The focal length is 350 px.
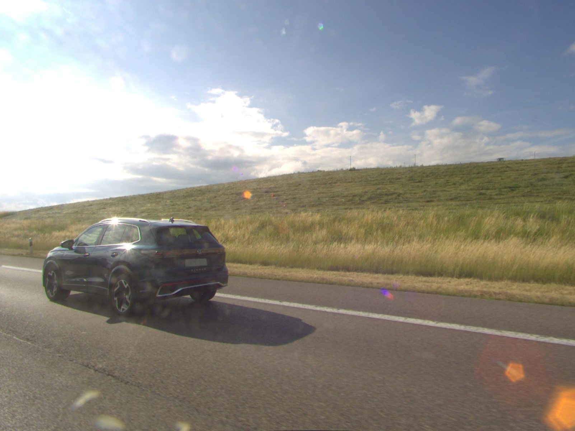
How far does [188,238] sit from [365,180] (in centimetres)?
5917

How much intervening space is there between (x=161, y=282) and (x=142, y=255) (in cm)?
64

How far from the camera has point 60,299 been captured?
7.44 m

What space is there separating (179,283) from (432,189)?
41.2 meters

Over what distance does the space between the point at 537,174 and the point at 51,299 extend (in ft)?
168

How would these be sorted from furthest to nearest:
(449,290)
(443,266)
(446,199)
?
(446,199) → (443,266) → (449,290)

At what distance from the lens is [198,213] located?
1925 inches

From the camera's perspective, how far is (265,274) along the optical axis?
1167 centimetres

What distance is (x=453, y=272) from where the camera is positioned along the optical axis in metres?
10.7

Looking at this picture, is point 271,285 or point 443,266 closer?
point 271,285

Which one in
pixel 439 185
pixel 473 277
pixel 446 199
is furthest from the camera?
pixel 439 185

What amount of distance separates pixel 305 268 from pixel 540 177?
40217mm

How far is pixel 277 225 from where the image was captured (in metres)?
30.1

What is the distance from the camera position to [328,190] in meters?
56.0

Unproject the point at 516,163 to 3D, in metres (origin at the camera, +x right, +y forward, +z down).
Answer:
(39.05, 57.73, -8.50)

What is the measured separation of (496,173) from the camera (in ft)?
160

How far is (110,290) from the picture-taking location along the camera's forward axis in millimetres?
6357

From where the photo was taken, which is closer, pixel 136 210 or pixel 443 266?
pixel 443 266

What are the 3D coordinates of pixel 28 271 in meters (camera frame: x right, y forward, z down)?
(-9.27, 13.27, 1.93)

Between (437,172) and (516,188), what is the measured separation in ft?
82.5

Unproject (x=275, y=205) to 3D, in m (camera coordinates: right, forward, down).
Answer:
(-1.47, 46.67, -1.24)

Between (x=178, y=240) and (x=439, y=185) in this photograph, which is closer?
(x=178, y=240)

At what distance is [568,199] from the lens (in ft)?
88.7
